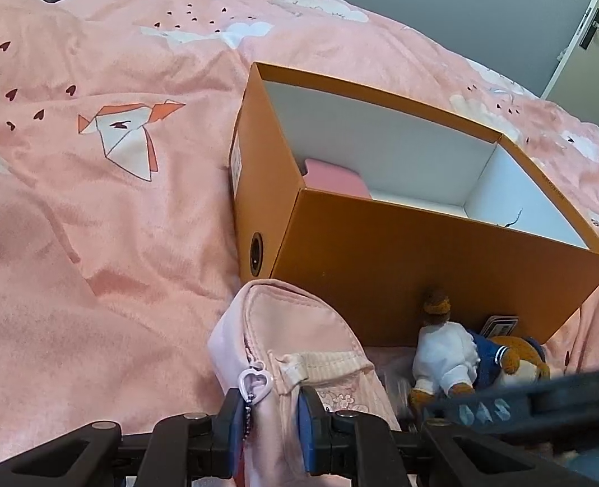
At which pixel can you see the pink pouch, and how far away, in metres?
[302,337], 0.163 metres

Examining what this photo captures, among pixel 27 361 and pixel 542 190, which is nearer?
pixel 27 361

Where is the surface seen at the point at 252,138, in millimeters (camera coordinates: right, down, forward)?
(-34, -78, 304)

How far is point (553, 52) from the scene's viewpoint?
174.8 cm

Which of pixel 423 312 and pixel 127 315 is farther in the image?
pixel 423 312

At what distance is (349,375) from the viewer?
0.517 ft

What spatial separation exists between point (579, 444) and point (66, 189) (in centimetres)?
36.3

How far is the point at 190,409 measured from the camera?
0.585ft

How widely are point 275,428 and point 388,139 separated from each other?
0.35 m

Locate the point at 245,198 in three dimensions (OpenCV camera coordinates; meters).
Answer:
(-0.039, -0.033, 0.305)

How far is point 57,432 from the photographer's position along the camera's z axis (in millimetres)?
112

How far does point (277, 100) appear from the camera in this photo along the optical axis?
37.9 cm

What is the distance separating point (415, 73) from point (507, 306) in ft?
1.38

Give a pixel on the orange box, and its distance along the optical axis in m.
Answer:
[414,258], 0.236 m

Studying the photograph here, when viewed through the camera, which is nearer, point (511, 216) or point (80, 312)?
point (80, 312)

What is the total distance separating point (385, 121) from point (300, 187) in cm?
25.3

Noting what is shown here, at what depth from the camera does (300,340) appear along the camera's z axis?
0.531 feet

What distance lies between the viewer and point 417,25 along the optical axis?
1.79m

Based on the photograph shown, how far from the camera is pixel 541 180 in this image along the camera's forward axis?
1.272 feet
